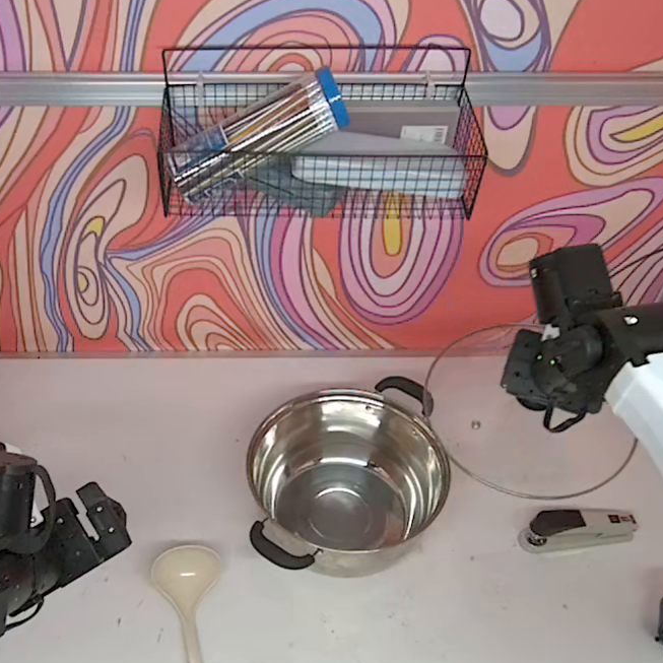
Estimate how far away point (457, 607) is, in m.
0.944
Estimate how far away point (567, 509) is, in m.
0.966
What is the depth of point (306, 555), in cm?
86.1
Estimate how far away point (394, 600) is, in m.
0.950
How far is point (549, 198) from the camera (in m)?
1.056
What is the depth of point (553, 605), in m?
0.946
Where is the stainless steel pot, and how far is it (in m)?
(345, 481), 1.068 m
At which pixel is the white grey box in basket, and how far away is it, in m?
(408, 147), 0.898 m
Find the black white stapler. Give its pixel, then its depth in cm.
(548, 530), 96.9 cm
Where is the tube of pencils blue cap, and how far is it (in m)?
(234, 153), 0.811 m
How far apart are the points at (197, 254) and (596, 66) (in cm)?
57.9
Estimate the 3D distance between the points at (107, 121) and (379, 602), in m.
0.716
